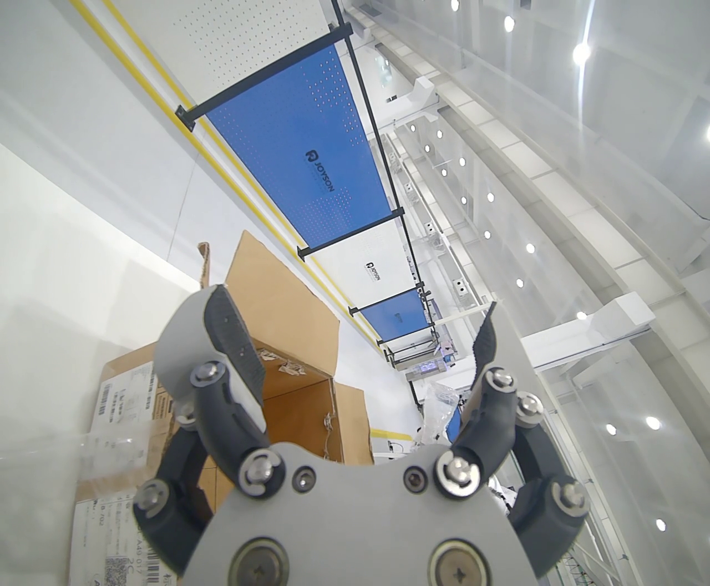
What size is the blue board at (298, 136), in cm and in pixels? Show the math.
Actual span: about 134.3 cm
Opposite edges: (268, 78), (349, 231)
Apparent span = sqrt((349 - 268)^2 + (231 - 78)^2) = 173 px
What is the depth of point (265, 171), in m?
2.063
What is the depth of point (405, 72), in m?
8.130
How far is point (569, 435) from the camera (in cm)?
592.2
